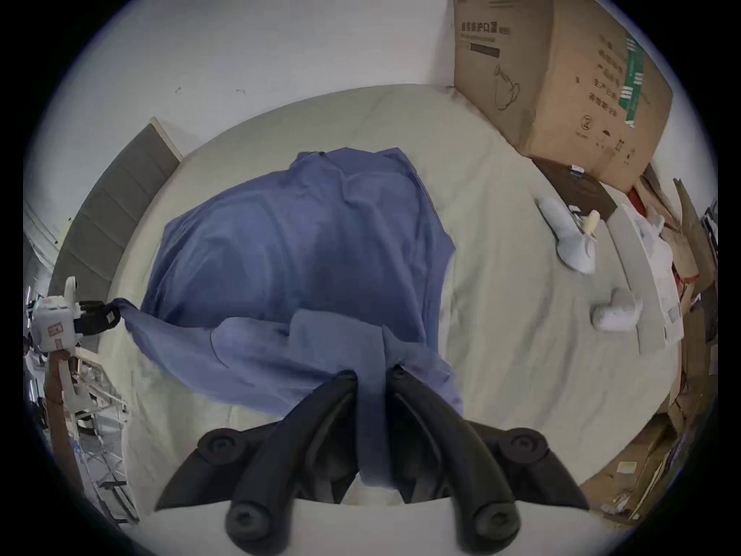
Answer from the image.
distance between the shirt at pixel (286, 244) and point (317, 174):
13cm
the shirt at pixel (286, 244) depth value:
25cm
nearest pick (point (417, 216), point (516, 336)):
point (516, 336)
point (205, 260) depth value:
26cm
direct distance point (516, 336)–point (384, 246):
18cm
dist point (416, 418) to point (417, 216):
24cm
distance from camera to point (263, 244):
26cm
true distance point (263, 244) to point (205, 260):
12cm
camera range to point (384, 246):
23cm
